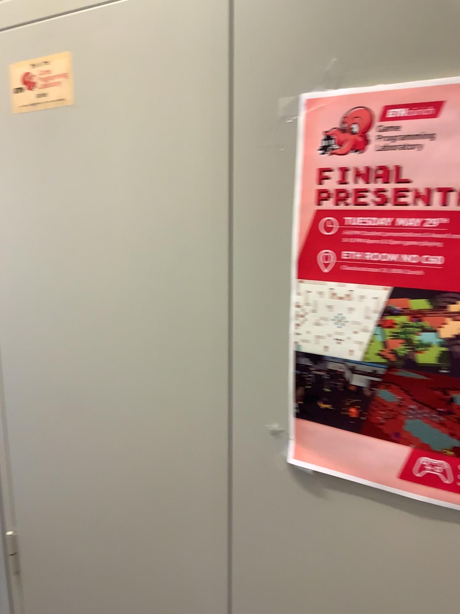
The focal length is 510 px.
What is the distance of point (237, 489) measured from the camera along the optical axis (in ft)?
2.23

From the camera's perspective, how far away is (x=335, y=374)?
57 centimetres

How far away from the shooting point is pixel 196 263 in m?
0.65

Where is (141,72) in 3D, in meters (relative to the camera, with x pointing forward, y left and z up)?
(0.64, 0.11, 0.29)

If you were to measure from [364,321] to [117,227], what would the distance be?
0.36 m

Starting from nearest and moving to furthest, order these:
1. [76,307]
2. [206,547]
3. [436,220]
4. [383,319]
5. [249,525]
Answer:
[436,220]
[383,319]
[249,525]
[206,547]
[76,307]

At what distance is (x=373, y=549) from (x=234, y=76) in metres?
0.56

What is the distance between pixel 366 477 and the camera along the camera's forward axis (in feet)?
1.89

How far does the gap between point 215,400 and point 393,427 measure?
0.75 feet

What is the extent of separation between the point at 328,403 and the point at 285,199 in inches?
9.3

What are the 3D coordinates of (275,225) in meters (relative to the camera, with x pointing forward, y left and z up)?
(0.58, -0.05, 0.08)

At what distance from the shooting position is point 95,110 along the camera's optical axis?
0.69 metres

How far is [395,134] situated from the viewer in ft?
1.63

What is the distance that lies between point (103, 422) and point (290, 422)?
1.05 ft

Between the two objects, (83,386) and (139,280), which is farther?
(83,386)

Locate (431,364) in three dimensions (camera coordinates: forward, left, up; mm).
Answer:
(513, -202, -64)

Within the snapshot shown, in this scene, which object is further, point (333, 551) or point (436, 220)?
point (333, 551)

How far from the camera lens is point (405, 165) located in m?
0.50

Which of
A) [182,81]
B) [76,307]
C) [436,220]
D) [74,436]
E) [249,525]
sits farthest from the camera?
[74,436]

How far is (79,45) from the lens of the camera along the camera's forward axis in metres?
0.69

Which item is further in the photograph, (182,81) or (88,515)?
(88,515)

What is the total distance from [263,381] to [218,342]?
8cm

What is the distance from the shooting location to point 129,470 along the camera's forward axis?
777 millimetres
